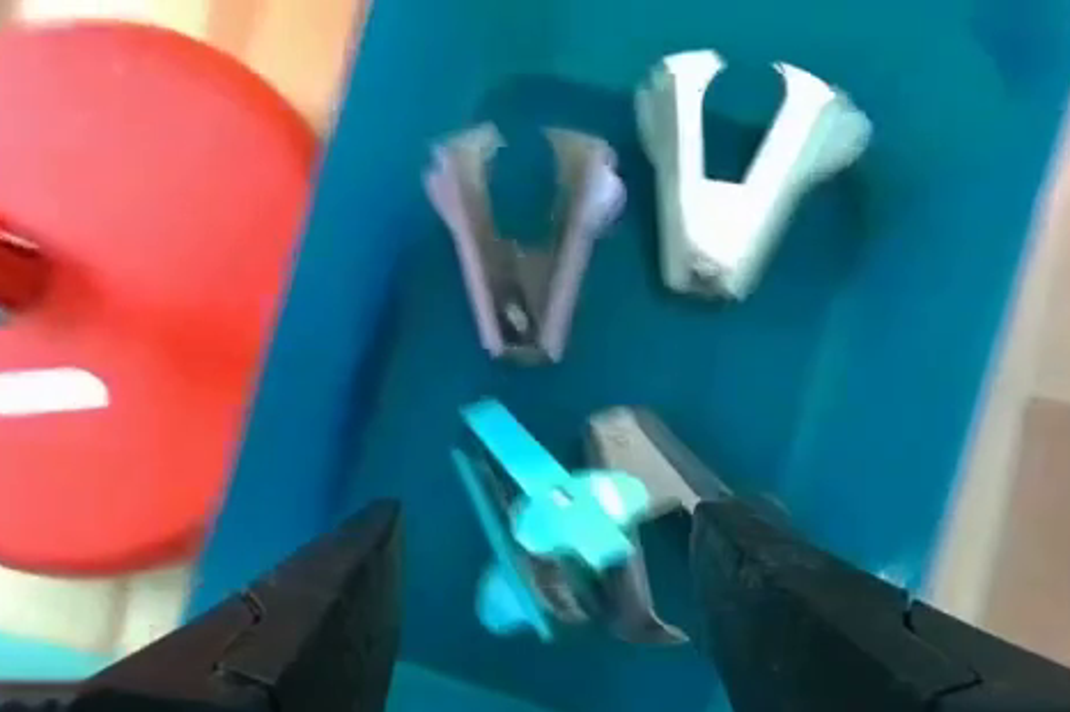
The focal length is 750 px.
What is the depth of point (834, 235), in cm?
19.2
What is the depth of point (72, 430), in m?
0.185
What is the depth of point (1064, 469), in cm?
18.7
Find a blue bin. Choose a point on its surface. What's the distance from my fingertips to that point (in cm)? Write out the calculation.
Where the fingertips would meet: pixel (554, 551), depth: about 11.0 cm
Blue bin: pixel (813, 382), depth: about 19.0 cm
Ahead = object depth - fingertip depth = 19.0 - 11.0 = 8.0 cm
Right of the fingertips: about 7.4 cm
Down from the fingertips: about -2.9 cm
Straight-line distance = sqrt(ahead^2 + right^2 + down^2) = sqrt(8.0^2 + 7.4^2 + (-2.9)^2) = 11.3 cm
